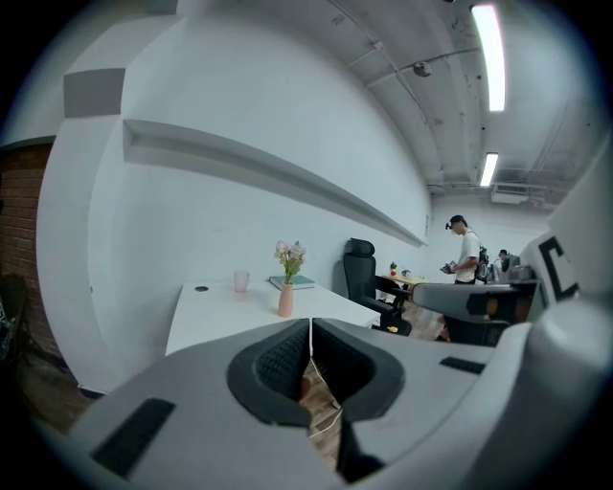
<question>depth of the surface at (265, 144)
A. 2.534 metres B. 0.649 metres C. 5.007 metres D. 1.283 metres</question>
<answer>B</answer>
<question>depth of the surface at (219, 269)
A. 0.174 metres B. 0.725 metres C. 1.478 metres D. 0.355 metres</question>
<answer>B</answer>
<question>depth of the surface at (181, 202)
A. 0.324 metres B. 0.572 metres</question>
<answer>B</answer>
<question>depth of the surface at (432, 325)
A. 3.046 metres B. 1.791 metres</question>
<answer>B</answer>
